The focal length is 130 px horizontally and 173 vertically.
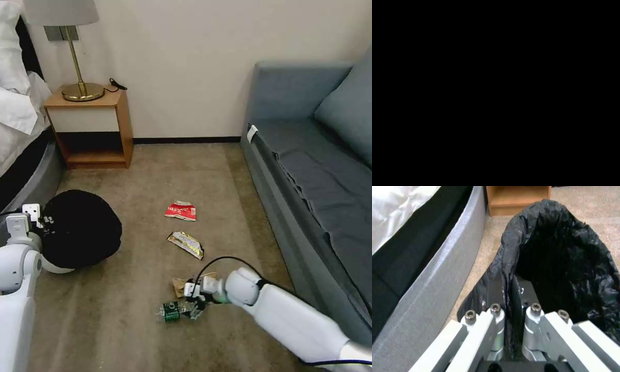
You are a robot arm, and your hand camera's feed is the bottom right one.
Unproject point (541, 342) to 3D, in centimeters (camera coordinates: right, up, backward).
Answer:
(3.2, -3.3, -8.7)

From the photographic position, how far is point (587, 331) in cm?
7.3

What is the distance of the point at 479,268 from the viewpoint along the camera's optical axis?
2.216ft

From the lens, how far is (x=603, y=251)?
18.4 cm

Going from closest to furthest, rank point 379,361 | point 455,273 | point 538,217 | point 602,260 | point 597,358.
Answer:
point 597,358 < point 538,217 < point 602,260 < point 379,361 < point 455,273

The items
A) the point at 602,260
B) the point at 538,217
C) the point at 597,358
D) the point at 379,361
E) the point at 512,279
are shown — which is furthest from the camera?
the point at 379,361

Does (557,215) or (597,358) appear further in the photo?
(557,215)

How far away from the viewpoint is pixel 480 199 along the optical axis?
2.519ft

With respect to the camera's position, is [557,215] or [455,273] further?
[455,273]

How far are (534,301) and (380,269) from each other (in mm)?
396

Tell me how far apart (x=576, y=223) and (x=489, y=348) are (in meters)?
0.193

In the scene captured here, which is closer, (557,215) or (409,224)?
(557,215)

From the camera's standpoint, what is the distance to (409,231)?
1.224 ft

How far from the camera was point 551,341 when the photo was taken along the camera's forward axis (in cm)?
7.5

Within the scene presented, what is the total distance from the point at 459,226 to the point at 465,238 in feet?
0.160

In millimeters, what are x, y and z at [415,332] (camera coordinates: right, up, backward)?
(-261, -131, -411)

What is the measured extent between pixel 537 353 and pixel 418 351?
1.569 ft

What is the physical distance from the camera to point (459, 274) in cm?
58.0

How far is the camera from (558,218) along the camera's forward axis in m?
0.175

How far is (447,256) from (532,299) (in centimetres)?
44.8

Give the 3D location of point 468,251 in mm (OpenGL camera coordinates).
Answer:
(-135, 101, -619)

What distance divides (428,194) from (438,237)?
120 millimetres

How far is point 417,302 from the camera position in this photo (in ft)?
1.311
